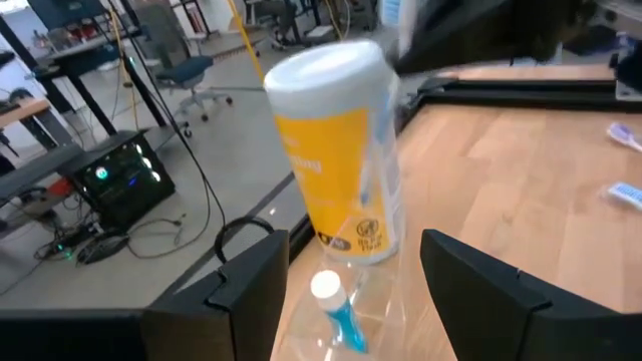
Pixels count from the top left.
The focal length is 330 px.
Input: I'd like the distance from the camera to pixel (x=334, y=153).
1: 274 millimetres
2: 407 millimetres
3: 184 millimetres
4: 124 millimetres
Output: 1
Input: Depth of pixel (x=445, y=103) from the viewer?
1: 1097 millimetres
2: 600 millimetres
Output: 2
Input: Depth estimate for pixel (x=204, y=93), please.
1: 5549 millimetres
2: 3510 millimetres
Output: 2
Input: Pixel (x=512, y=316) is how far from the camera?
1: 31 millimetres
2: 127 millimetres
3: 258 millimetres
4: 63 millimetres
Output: 4
